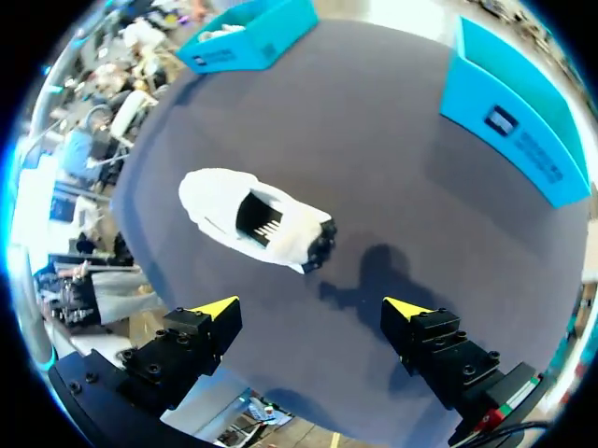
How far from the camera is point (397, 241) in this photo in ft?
0.865

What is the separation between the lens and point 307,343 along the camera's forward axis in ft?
0.908

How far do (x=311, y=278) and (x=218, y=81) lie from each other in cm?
59.0

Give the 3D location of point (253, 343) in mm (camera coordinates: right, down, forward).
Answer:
(-105, 205, 298)

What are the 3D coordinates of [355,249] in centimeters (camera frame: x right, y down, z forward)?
(6.2, 2.9, 27.7)

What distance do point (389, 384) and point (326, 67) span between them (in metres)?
0.630

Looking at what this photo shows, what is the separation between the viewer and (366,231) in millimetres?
276

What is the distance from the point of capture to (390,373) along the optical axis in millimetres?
238

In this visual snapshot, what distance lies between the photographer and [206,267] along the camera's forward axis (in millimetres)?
338

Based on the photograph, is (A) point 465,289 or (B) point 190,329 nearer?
(B) point 190,329

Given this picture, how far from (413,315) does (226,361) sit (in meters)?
0.393

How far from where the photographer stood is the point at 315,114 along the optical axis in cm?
31.6

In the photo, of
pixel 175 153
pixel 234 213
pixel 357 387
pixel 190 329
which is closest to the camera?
pixel 190 329

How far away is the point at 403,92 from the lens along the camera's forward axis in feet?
0.921

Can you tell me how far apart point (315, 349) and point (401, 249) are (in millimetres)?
205

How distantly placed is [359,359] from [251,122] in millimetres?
478

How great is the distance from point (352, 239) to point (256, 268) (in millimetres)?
161

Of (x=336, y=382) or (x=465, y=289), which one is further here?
(x=336, y=382)

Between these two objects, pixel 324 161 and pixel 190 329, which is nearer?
pixel 190 329

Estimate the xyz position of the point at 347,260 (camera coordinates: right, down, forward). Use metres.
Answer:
(0.051, 0.045, 0.278)

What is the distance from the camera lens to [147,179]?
17.14 inches

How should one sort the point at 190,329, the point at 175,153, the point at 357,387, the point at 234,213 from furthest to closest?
the point at 175,153, the point at 357,387, the point at 234,213, the point at 190,329

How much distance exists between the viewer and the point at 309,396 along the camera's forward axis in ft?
0.859
